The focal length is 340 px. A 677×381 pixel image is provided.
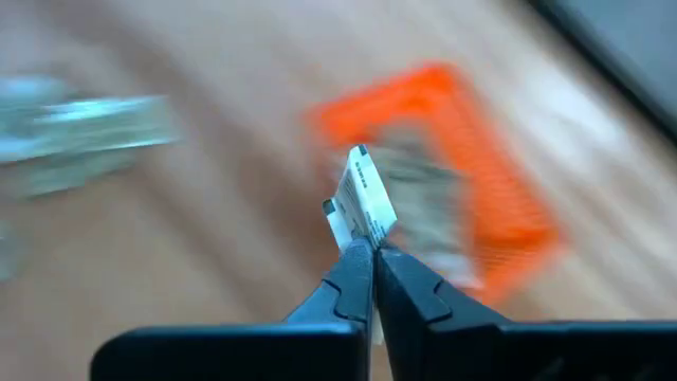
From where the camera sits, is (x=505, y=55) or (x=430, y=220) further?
(x=505, y=55)

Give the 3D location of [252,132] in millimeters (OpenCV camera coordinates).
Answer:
(-66, -44, 253)

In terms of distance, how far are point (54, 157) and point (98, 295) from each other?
0.089m

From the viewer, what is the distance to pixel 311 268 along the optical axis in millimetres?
237

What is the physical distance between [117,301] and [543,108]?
384mm

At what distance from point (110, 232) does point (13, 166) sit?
0.066m

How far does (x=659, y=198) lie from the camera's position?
337mm

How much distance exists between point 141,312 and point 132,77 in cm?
16.1

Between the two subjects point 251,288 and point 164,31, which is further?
point 164,31

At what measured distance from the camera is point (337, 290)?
7.0 cm

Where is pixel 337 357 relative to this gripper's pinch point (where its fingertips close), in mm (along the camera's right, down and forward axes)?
(-11, -1, -73)

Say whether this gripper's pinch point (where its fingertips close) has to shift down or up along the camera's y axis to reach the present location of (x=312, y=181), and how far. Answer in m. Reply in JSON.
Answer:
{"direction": "up", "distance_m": 0.026}

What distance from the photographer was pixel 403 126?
26.9 cm

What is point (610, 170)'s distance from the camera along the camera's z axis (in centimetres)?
33.2

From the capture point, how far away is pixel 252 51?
0.272 meters

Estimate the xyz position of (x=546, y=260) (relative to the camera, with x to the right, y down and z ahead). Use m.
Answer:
(0.171, 0.057, 0.286)

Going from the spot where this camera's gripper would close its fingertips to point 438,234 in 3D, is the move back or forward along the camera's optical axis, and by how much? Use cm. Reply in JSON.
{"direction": "forward", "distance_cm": 13.2}

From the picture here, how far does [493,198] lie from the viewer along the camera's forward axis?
0.812ft

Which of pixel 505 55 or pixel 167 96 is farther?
pixel 505 55

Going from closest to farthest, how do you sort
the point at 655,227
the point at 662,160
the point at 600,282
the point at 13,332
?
the point at 13,332 < the point at 600,282 < the point at 655,227 < the point at 662,160

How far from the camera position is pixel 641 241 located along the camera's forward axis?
1.040 feet

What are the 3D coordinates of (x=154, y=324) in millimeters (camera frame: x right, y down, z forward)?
(-113, 79, 205)

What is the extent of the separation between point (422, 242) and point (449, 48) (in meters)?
0.199

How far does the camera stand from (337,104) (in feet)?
0.901

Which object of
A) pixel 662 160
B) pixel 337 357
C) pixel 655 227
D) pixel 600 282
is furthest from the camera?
pixel 662 160

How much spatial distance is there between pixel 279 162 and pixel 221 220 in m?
0.058

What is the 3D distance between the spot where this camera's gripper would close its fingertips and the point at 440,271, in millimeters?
130
